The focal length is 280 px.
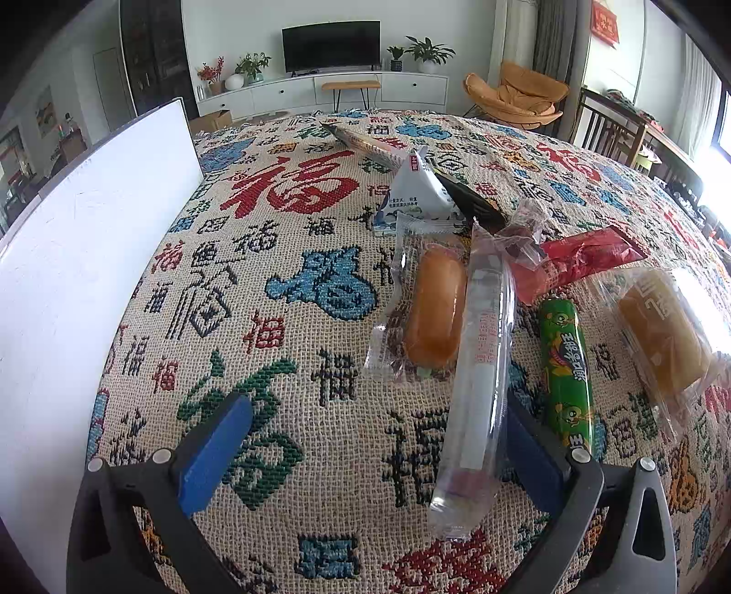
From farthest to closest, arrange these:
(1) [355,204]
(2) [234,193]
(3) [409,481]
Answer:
(2) [234,193] → (1) [355,204] → (3) [409,481]

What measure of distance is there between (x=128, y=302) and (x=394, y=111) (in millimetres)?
454

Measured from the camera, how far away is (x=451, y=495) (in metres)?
0.073

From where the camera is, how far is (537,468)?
0.067m

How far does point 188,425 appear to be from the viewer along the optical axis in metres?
0.103

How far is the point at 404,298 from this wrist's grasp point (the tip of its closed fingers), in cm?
4.8

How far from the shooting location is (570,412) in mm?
85

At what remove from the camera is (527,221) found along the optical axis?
13.9cm

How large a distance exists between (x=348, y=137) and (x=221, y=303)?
0.223 meters

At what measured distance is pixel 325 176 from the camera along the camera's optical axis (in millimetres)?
224

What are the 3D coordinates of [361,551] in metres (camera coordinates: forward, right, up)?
(0.076, -0.003, -0.087)

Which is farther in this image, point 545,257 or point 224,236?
point 224,236

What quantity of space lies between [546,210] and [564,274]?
0.381 ft

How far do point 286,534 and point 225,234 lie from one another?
188 mm

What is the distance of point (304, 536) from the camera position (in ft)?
0.260

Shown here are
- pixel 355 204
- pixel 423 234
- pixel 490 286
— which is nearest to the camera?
pixel 490 286

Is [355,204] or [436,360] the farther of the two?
[355,204]

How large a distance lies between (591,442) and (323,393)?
11.4 cm

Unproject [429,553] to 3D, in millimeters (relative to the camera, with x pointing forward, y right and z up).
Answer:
(75, 22, -89)

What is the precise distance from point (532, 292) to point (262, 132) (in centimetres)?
40.0

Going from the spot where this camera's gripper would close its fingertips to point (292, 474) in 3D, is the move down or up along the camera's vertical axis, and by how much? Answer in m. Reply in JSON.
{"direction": "down", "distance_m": 0.027}

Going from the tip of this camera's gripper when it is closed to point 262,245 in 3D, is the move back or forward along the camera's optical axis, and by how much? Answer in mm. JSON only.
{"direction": "forward", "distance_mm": 39}

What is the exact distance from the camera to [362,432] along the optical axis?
0.105m

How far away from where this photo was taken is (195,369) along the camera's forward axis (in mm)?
119

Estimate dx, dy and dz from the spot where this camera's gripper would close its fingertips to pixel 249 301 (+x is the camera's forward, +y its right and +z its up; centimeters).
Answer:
(1.3, -6.5, 4.2)

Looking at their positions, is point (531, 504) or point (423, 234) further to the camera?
point (423, 234)

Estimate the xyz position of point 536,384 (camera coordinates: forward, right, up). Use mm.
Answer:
(114, 80, -34)
